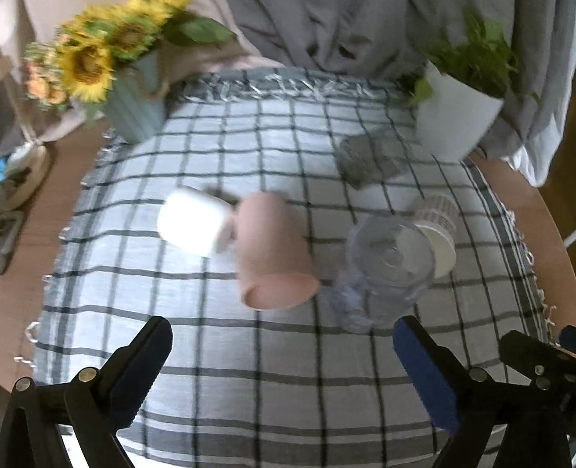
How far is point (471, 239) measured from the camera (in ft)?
1.03

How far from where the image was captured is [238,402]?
0.21 m

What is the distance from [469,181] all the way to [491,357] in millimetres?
283

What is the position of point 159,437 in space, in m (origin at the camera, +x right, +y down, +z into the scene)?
(-0.126, 0.199, 0.186)

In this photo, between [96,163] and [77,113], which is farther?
[77,113]

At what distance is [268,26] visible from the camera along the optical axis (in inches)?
15.98

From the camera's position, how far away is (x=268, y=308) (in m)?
0.26

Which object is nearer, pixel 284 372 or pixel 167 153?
pixel 284 372

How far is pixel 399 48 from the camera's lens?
38.8 centimetres

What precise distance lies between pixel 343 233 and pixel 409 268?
15.9 centimetres

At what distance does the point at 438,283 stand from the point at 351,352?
13.6cm

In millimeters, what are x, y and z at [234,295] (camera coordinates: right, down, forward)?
(-56, 64, 273)

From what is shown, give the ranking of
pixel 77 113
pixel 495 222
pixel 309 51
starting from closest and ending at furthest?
pixel 495 222, pixel 309 51, pixel 77 113

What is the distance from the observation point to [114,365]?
6.5 cm

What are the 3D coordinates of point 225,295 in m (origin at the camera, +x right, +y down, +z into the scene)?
(-0.065, 0.064, 0.273)

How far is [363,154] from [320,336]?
22.4 cm

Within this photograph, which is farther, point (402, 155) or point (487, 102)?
point (402, 155)

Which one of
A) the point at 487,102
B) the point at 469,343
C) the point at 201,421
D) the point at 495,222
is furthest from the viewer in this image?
the point at 495,222

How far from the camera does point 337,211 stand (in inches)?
13.14

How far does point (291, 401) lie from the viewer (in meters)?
0.22

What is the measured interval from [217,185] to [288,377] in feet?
0.84

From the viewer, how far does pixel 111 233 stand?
30.9cm

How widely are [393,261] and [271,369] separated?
0.510 feet
